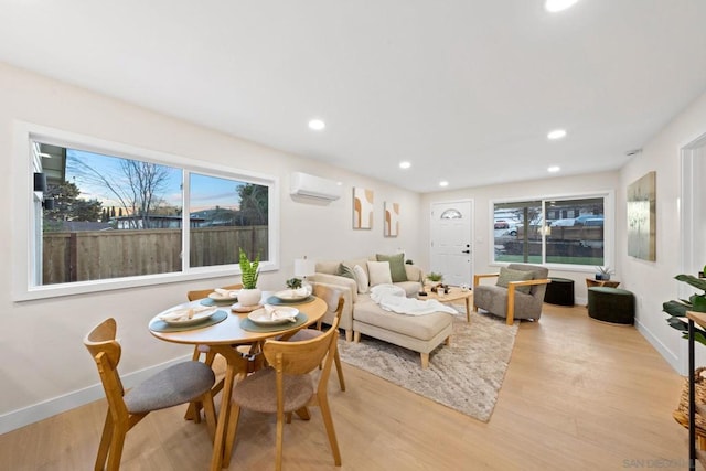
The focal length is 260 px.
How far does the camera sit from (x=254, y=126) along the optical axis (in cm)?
262

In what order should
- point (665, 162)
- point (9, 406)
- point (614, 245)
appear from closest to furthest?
point (9, 406) < point (665, 162) < point (614, 245)

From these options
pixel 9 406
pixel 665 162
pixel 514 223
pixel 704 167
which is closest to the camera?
pixel 9 406

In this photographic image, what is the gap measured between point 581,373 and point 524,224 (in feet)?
11.9

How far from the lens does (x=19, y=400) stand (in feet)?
5.61

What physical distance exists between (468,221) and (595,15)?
188 inches

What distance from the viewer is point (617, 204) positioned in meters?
4.30

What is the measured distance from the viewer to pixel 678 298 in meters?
2.28

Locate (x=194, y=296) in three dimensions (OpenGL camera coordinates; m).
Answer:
(-1.33, -0.51, -2.17)

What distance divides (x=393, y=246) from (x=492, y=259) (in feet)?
7.01

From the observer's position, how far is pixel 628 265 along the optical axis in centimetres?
376

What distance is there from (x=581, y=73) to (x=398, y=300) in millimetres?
2423

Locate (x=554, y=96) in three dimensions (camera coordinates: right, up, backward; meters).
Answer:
(1.59, 1.09, -2.03)

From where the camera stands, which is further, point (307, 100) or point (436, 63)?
point (307, 100)

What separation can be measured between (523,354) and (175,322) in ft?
10.3

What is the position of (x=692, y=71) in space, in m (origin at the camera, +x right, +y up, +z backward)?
(2.25, 1.09, -1.71)

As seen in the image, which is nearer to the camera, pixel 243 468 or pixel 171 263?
pixel 243 468

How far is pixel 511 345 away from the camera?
2891 millimetres

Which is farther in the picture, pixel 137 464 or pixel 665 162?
pixel 665 162

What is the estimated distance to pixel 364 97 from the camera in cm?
209

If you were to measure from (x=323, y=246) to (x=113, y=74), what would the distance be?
2.81 metres

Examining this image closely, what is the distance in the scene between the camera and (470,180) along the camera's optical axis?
199 inches

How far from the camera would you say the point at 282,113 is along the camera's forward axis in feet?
7.68
